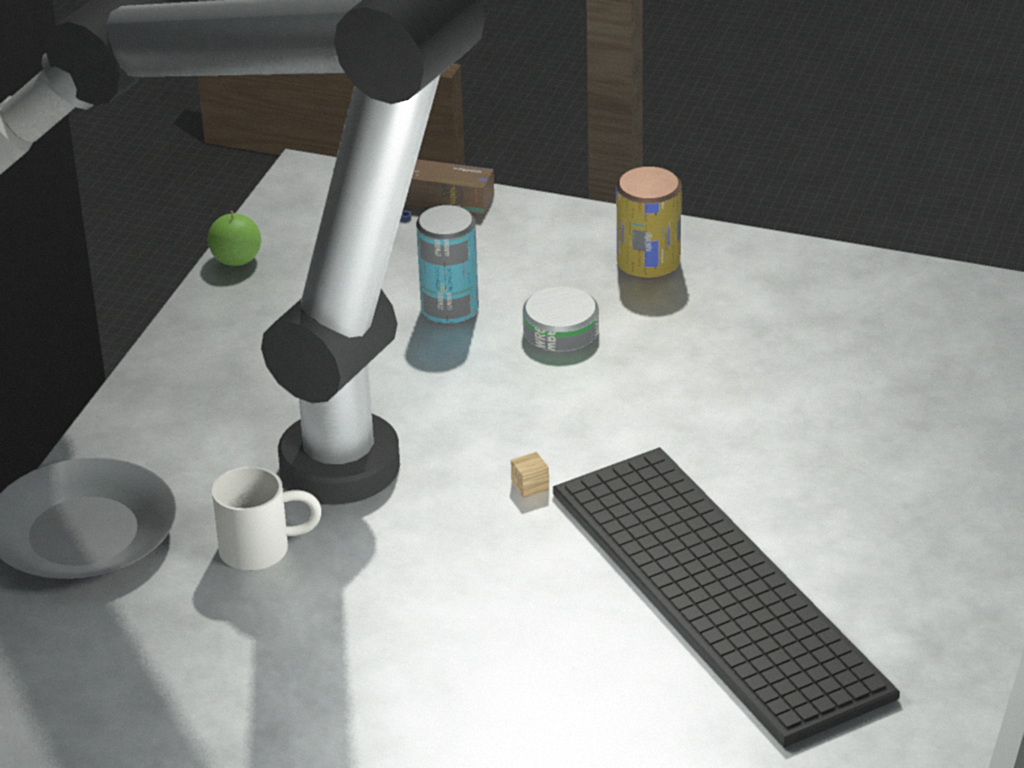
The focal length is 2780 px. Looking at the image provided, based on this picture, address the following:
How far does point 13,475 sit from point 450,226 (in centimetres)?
81.9

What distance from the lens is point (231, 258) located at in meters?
3.20

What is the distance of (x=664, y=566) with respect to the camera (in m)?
2.75

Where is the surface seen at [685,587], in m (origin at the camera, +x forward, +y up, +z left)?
(2.723, -0.200, -0.170)

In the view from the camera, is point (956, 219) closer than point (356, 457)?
No

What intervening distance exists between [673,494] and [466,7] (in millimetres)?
592

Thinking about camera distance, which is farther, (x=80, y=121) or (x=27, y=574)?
(x=80, y=121)

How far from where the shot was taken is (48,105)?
9.678 ft

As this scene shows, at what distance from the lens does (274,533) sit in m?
2.77

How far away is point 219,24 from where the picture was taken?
271.4cm

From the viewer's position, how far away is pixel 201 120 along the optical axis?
5324mm

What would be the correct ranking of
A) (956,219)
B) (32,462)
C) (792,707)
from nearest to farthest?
(792,707) < (32,462) < (956,219)

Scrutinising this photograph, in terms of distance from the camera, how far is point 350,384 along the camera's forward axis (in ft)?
9.22

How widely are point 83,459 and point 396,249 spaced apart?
52.1cm

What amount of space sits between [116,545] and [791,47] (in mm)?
2956

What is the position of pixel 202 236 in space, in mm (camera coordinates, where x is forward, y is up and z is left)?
(4999, 266, 558)

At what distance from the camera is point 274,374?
9.215ft
